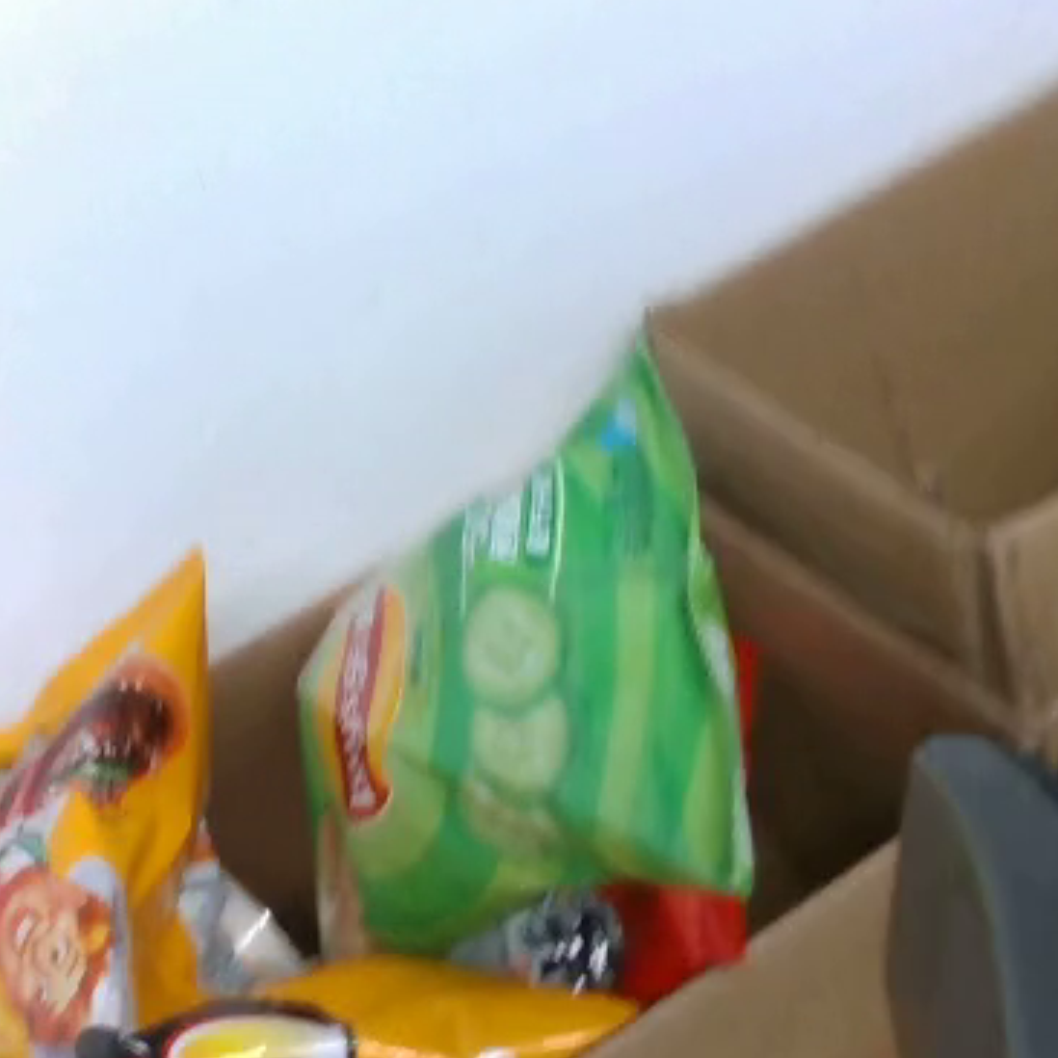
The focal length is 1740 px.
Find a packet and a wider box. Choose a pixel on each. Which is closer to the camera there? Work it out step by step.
Packet: pixel (368, 1021), depth ≈ 42.9 cm
Wider box: pixel (894, 391), depth ≈ 67.4 cm
Comparison: 42.9 < 67.4
Closer: packet
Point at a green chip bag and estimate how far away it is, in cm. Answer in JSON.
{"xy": [521, 695], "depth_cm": 41.7}
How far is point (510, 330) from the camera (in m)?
0.615
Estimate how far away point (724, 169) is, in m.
0.627
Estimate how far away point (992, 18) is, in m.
0.652
